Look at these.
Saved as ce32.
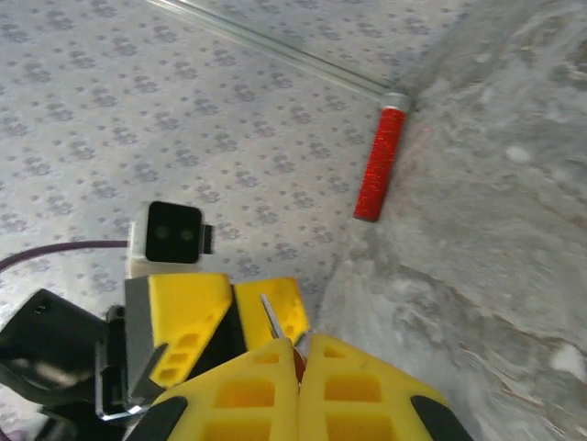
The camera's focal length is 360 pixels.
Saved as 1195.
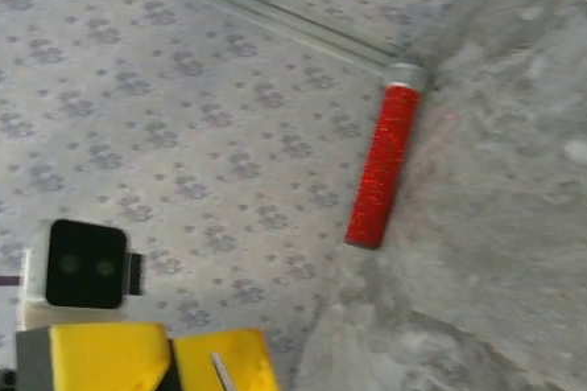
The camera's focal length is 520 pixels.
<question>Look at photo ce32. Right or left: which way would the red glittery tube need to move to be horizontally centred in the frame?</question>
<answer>Left.</answer>
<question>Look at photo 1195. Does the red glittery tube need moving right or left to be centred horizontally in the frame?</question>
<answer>Left.</answer>
